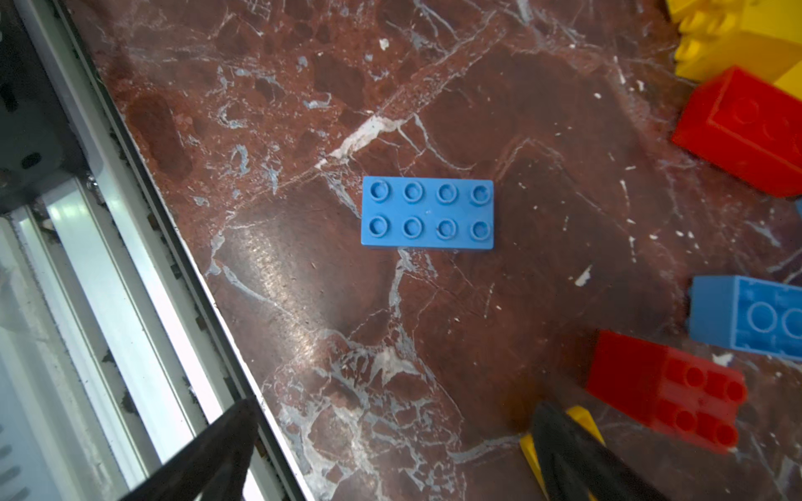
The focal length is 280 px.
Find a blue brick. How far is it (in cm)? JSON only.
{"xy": [430, 213], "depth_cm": 13.7}
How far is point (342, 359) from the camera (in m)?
0.150
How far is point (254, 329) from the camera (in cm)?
15.1
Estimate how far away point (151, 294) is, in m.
0.154
